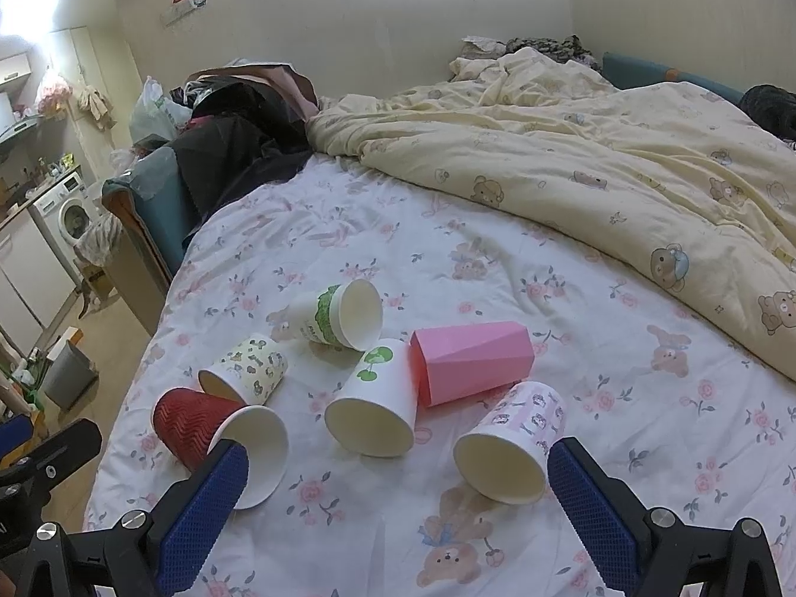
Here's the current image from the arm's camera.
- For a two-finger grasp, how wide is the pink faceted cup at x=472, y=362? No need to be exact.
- 0.06 m
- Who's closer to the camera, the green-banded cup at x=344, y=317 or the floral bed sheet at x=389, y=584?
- the floral bed sheet
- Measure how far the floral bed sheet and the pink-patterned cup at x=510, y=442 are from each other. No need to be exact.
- 0.13 m
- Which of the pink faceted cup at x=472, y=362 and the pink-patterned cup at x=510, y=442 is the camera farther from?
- the pink faceted cup
